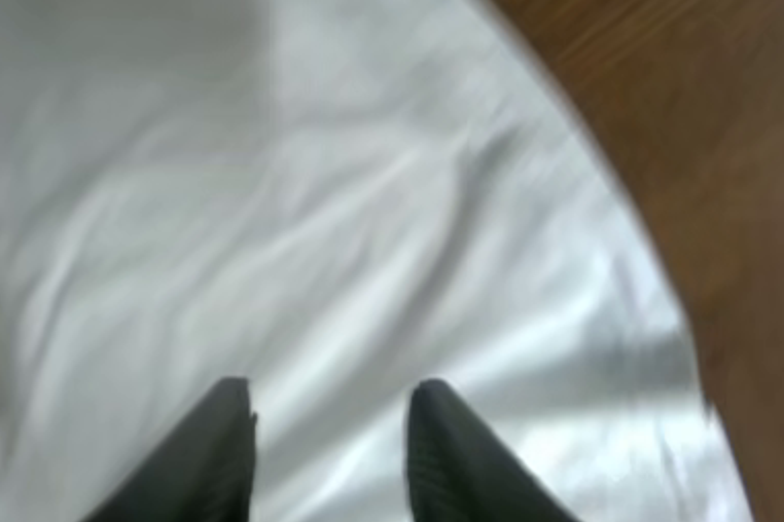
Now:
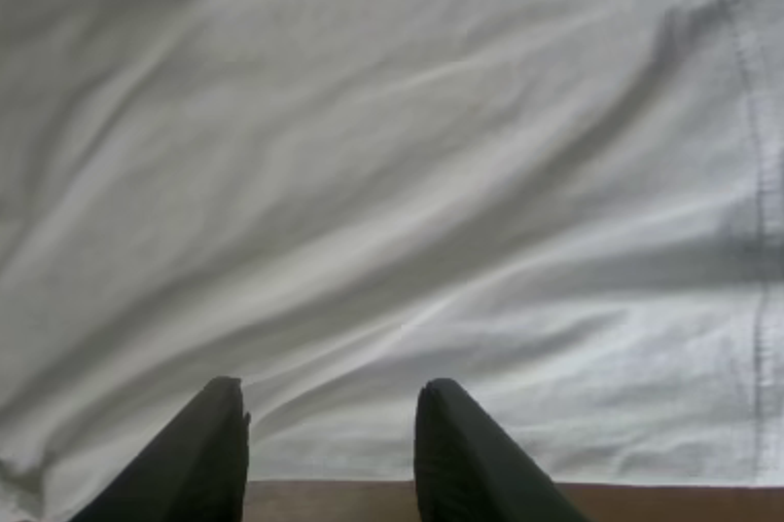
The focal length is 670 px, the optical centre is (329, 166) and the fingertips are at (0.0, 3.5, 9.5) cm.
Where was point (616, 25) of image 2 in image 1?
[419, 173]
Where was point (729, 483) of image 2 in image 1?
out of view
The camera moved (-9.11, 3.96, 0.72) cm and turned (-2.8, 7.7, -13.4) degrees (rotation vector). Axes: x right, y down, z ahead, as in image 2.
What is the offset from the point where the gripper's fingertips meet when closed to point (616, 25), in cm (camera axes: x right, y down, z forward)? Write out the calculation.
Same point in image 1: (419, 173)
Lens distortion: small
Without the rotation = (419, 173) rotated by (2.8, -7.7, 13.4) degrees = (329, 151)
Shift in x = 329 - 616 = -287 px
Pixels from centre = 329 - 329 = 0 px
Depth = (focal length · move right - pixels from centre · move ahead) / shift = (670 · (-9.11) - 0 · 0.72) / (-287) = (-6103.7 - 0) / (-287) = -6103.7 / (-287) = 21.3 cm
Right of the camera = (x - centre x) · depth / focal length = (616 - 329) · 21.3 / 670 = 9.1 cm
Down from the camera = (y - centre y) · depth / focal length = (25 - 166) · 21.3 / 670 = -4.5 cm
From the fingertips = (right, down, depth) - fingertips = (9.1, -4.5, 21.3) - (0.0, 3.5, 9.5) = (9.1, -8.0, 11.8) cm
Between the fingers? no
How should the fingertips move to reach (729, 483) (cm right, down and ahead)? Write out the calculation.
Same point in image 1: out of view, so can't triangulate
Depth by eye ≈ 24.6 cm
Right of the camera ≈ 14.9 cm
Down from the camera ≈ 11.9 cm
From the fingertips = (right, down, depth) - fingertips = (14.9, 11.9, 24.6) - (0.0, 3.5, 9.5) = (14.9, 8.4, 15.1) cm
Between the fingers? no
